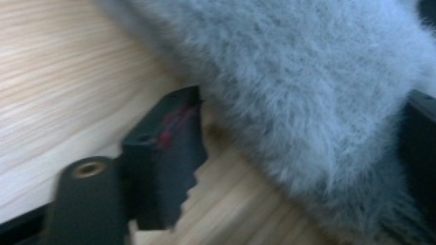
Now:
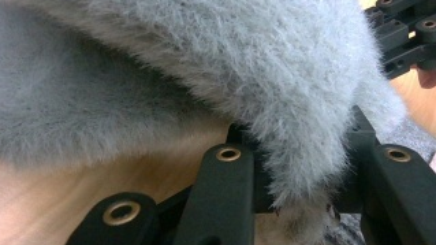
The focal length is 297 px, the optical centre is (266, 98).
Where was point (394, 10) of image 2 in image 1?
moved
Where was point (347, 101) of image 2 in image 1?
moved
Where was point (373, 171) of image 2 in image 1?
on the gripper
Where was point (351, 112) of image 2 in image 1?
moved
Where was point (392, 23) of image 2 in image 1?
moved
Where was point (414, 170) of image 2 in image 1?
on the gripper
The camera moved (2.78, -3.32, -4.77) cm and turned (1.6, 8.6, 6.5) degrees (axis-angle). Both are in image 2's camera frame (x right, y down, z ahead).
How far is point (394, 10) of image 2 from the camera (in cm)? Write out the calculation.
Match in image 1: it moved, so can't triangulate
Depth ≈ 15.4 cm
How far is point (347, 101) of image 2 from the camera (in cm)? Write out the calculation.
Match in image 1: it moved, so can't triangulate
Depth ≈ 8.3 cm
